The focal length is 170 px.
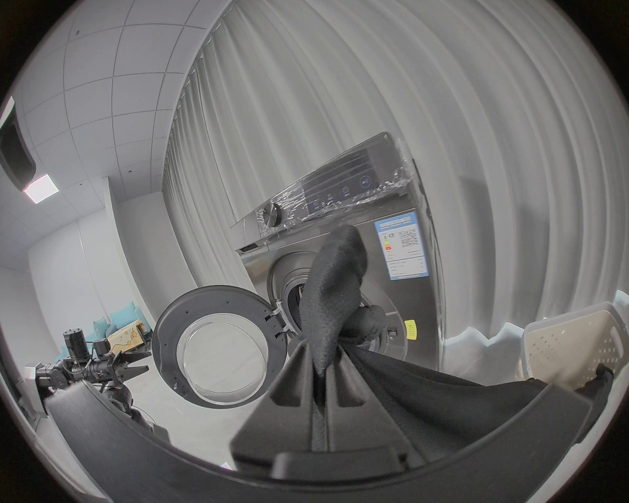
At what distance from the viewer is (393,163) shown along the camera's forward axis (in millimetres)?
223

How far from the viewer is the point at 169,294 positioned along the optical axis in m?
3.049

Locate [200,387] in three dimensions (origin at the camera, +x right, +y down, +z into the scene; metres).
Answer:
(-0.382, 0.450, 0.396)

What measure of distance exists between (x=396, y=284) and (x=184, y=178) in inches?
102.56

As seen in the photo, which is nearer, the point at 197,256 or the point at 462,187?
the point at 462,187

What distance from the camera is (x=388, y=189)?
236 millimetres

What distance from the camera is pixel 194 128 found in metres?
1.273

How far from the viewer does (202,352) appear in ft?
1.408

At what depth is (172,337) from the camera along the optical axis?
0.386 meters

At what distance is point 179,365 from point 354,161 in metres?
0.729

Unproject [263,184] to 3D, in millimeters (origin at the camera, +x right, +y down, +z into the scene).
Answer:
(-320, -412, 981)

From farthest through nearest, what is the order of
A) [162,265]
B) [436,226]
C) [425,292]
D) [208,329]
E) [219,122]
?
[162,265] → [219,122] → [436,226] → [208,329] → [425,292]

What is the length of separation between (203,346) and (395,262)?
58.9cm

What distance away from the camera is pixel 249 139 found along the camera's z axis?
3.013 feet

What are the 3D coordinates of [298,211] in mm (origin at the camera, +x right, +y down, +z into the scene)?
(-37, -86, 361)

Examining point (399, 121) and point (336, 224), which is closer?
point (336, 224)

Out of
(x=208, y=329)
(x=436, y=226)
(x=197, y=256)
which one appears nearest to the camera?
(x=208, y=329)

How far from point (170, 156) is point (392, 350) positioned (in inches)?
139.65

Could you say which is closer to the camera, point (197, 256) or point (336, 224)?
point (336, 224)

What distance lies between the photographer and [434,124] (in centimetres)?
45.3

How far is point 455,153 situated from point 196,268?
371.7 cm

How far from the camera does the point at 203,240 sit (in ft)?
6.514

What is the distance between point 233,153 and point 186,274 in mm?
3581
